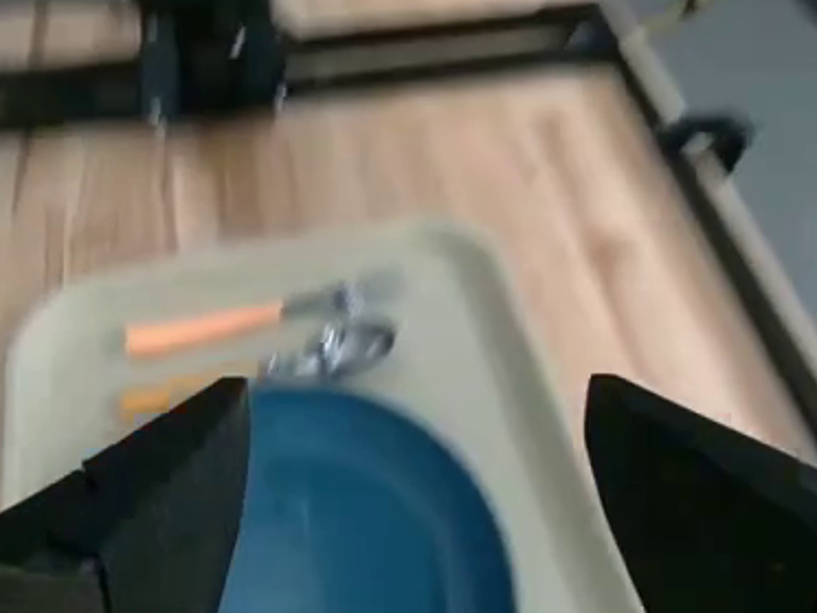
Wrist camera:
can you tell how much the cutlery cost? no, a photo like this can't show what the cutlery cost.
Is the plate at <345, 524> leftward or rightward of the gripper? Left.
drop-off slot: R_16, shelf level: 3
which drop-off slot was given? R_16
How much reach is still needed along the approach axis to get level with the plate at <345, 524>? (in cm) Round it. About 26 cm.
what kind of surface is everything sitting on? it looks like a light wooden tabletop with visible grain.
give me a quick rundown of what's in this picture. a pale tray sits on a wooden surface, holding a round blue dish and two utensils with metal ends and orange and yellow handles. dark gripper fingers come in from the lower left and right, and there's a black frame along the back and right side. the whole shot is pretty blurry.
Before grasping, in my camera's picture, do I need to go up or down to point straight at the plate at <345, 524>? Down.
